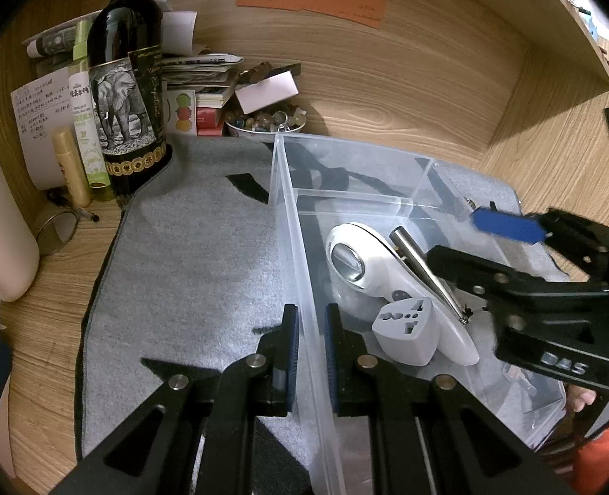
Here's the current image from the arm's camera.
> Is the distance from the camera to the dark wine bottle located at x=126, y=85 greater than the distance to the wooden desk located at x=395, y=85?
No
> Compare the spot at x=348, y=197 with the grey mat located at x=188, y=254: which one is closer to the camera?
The grey mat located at x=188, y=254
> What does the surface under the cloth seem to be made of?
It seems to be made of wood or a wood-look laminate.
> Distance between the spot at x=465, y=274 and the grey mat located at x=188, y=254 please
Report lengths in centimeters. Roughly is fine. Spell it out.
Nineteen centimetres
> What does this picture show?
It shows black gripper fingers at the edge of a clear bin of small items on a cloth-covered wooden surface, with a bottle and other clutter behind.
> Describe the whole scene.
A clear bin holding a few white and silver items sits on a grey cloth with dark shapes on it, inside a wood-panelled space. Behind it are a dark bottle, papers, a stack of books or notepads and a bowl of small things. Black gripper jaws reach in from the bottom, and another black gripper-like device is on the right.
